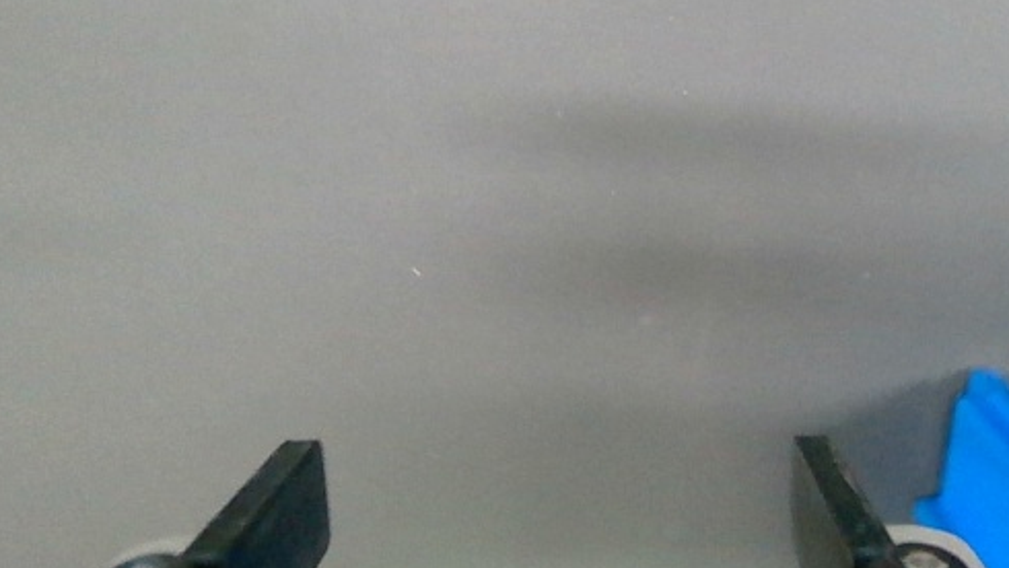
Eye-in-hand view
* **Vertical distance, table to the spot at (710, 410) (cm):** 0.0
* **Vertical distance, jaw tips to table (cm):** 35.8
